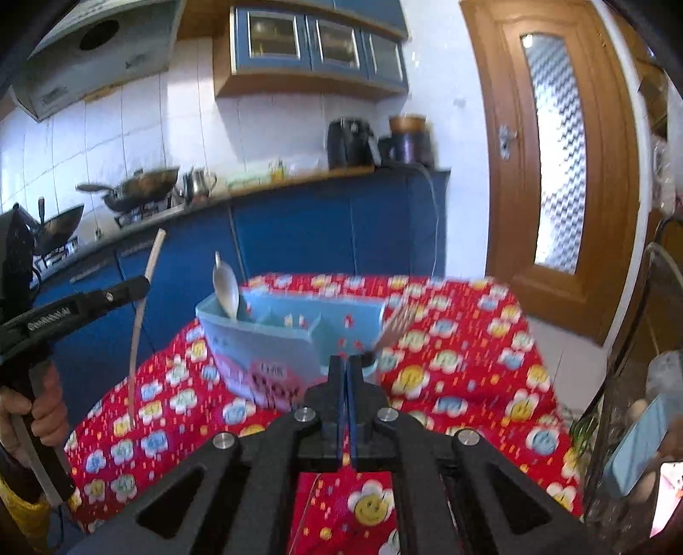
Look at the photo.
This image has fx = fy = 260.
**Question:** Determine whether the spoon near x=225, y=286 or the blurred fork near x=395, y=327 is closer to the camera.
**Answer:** blurred fork

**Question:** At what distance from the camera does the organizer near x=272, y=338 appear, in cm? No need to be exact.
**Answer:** 21

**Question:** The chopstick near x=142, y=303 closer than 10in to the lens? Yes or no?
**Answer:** Yes.

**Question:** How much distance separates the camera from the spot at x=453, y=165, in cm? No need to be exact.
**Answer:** 135

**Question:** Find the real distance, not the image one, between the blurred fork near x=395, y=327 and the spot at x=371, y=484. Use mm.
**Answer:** 134

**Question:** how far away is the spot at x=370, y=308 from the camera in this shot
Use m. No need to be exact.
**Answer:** 0.24

